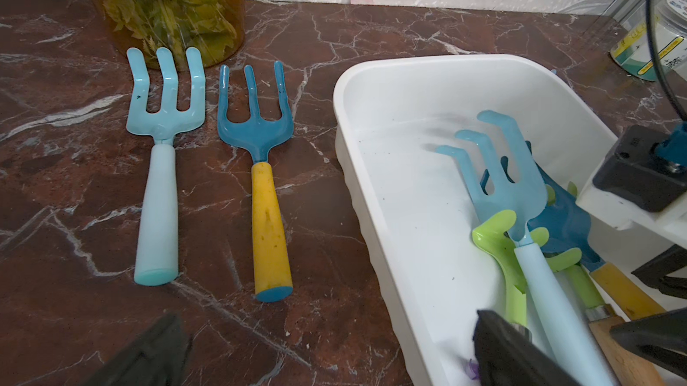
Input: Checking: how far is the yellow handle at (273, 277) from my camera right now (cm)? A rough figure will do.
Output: 19 cm.
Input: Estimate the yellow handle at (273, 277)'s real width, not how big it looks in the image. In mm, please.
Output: 23 mm.
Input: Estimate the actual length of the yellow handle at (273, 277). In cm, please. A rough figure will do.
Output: 10 cm.
